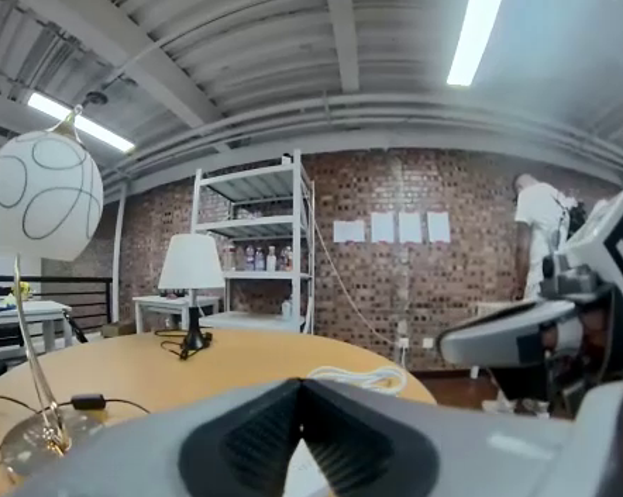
1. what is distance of point (362, 158) to the camera
A. 20.3 m B. 4.4 m C. 2.0 m D. 9.5 m
C
2. Tell me the distance from the viewpoint to point (333, 130).
A. 0.9 m B. 0.6 m C. 1.4 m D. 2.1 m
D
3. what depth is point (116, 313) at
A. 3.7 m B. 2.1 m C. 6.5 m
B
